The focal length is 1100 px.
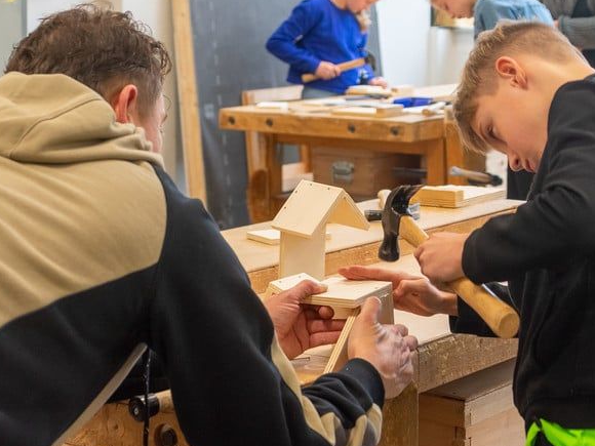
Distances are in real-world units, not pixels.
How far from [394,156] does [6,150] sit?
500cm

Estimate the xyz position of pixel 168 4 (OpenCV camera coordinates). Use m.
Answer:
(-0.87, -1.47, 7.40)

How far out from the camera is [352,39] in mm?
7181

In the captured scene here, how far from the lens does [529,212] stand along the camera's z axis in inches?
68.6

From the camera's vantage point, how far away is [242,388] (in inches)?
58.8

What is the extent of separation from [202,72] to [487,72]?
5.48m

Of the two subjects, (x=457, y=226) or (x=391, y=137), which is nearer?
(x=457, y=226)

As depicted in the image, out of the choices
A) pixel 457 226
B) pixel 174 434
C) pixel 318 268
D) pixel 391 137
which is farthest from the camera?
pixel 391 137

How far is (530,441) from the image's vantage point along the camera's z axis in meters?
2.03

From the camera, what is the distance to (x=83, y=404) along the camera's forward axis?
4.90 feet

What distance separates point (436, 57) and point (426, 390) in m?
8.16

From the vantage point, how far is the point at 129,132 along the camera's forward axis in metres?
1.53

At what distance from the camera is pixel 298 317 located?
2.12 m

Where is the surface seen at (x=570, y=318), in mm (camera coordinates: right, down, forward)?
(475, 166, 1899)

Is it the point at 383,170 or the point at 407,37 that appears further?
the point at 407,37

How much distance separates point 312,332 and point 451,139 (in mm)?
3637

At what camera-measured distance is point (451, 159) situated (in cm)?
570

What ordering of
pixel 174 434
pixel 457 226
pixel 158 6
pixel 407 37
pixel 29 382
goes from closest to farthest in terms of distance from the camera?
pixel 29 382, pixel 174 434, pixel 457 226, pixel 158 6, pixel 407 37

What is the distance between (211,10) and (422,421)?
536 centimetres

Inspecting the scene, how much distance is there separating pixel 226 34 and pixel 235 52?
15cm

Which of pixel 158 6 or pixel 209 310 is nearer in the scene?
pixel 209 310

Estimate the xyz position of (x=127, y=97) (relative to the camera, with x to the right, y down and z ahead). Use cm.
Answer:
(-26, -19, 166)

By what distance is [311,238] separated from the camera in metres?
2.40
